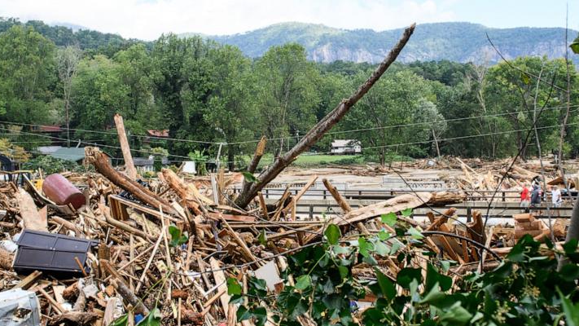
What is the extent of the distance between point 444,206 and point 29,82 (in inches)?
2547

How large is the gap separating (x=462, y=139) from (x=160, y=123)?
3407 cm

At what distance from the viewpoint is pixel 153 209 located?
6718 millimetres

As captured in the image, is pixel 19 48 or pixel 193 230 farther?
pixel 19 48

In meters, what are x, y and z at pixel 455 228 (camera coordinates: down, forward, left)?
(0.84, 6.10, -2.13)

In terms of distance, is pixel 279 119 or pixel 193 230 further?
pixel 279 119

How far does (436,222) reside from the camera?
5415 mm

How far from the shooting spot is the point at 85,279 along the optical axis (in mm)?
5540

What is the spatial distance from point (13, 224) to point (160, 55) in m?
49.0

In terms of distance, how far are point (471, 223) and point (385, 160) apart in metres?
45.4

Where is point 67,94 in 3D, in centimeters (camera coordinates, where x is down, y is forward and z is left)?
(-951, 6293, 3061)

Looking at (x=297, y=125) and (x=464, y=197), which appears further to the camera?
(x=297, y=125)

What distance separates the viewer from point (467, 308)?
1.22 m

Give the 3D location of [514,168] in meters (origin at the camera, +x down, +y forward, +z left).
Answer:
(0.25, 23.20, -10.89)

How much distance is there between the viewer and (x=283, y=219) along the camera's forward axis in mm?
6448

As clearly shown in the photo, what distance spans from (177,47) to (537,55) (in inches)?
1550

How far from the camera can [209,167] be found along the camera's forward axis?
45733 mm

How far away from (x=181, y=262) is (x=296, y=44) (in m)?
47.8

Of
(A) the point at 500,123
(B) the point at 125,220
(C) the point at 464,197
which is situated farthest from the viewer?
(A) the point at 500,123

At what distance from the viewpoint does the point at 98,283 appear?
547 cm

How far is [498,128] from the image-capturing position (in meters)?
48.1

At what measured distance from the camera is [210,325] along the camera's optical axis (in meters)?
4.90

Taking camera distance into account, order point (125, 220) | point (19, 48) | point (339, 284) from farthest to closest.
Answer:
point (19, 48) → point (125, 220) → point (339, 284)
